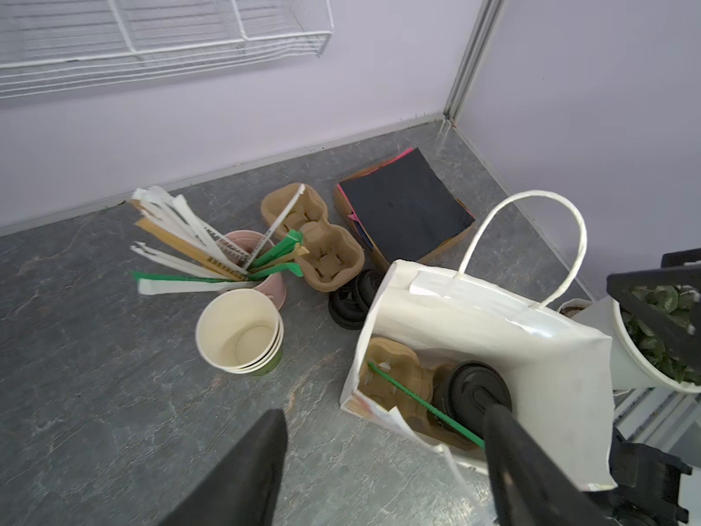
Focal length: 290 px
> Relative to the camera, is the point at x=653, y=503 farther off than the point at x=320, y=414? Answer yes or no.
no
> Could you check if the point at x=532, y=328 is closer to the camera than 11 centimetres? Answer yes or no.
no
> Can you estimate how far the point at x=614, y=187 is from the point at x=320, y=414 in centimeters? Answer in a sentence.
Measured point to point, the point at x=320, y=414 and the point at x=614, y=187 are 64.2 centimetres apart.
> Which of the point at x=614, y=187 or the point at x=444, y=293 is the shorter distance from the camera? Answer in a sentence.
Between the point at x=614, y=187 and the point at x=444, y=293, the one more in the foreground is the point at x=444, y=293.
